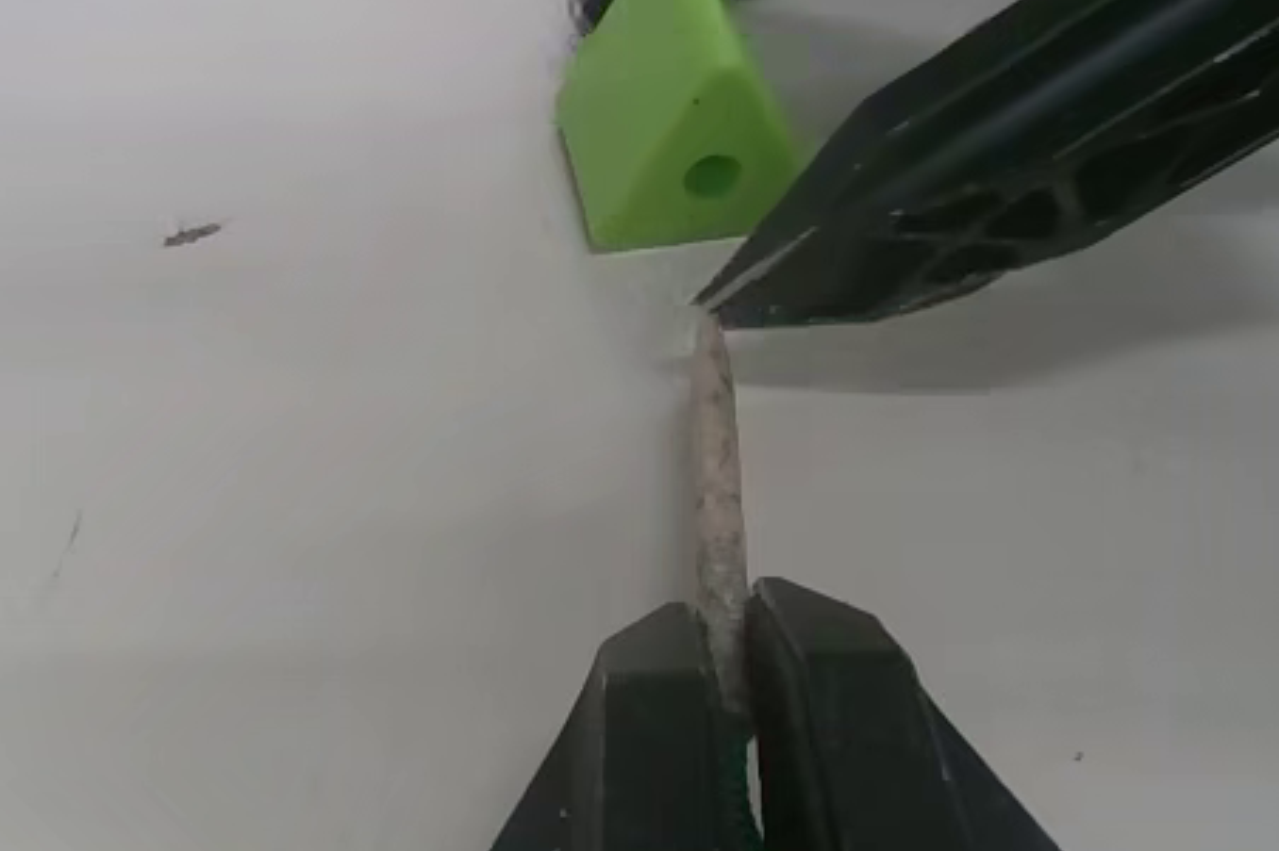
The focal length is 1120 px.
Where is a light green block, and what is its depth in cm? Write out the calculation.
Location: (680, 151)
Opposite edges: (612, 3), (711, 234)
Span in the image = √((711 - 612)² + (234 - 3)²) = 251 px
Actual span ≈ 3.1 cm
Distance = focal length × actual span / span in the image = 1120 × 3.1 / 251 = 13.8 cm
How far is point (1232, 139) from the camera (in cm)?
11.1
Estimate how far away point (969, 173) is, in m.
0.106
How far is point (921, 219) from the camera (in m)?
0.111
